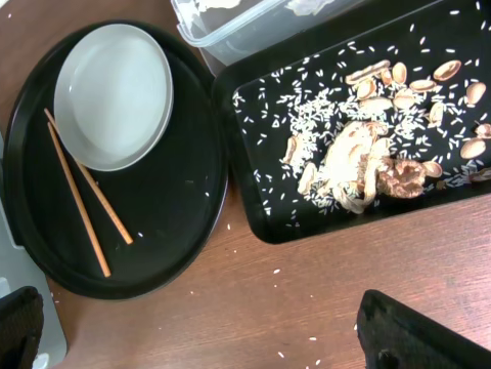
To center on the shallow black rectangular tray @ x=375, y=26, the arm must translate right.
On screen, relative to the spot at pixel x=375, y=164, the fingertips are lower.
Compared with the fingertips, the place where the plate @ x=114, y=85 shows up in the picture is higher.
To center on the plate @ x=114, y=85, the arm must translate left.
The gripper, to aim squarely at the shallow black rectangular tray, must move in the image up.
